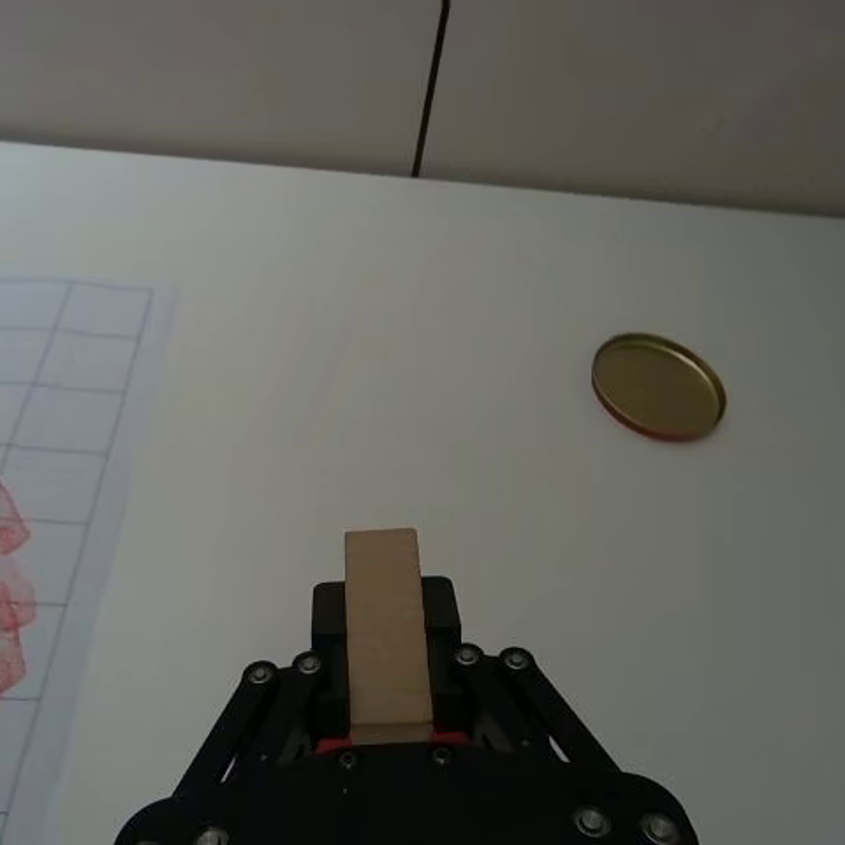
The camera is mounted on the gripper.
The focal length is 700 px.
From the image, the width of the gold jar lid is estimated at 66 millimetres.
